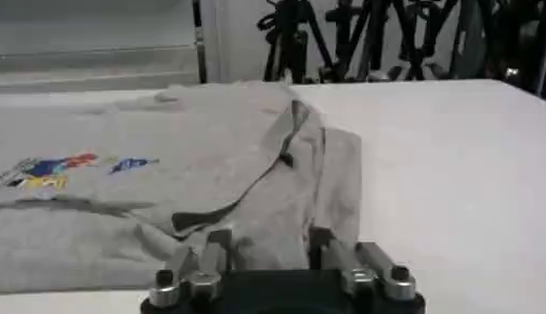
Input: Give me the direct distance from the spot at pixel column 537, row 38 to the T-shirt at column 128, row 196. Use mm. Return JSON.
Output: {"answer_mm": 1271}
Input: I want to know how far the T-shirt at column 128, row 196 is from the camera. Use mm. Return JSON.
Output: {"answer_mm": 252}
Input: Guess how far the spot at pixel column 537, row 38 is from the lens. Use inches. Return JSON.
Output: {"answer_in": 42.6}
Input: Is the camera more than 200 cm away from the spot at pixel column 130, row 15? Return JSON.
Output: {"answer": false}
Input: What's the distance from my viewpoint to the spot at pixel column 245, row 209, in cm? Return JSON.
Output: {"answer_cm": 24.5}
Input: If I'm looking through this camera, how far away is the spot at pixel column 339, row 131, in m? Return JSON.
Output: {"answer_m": 0.353}
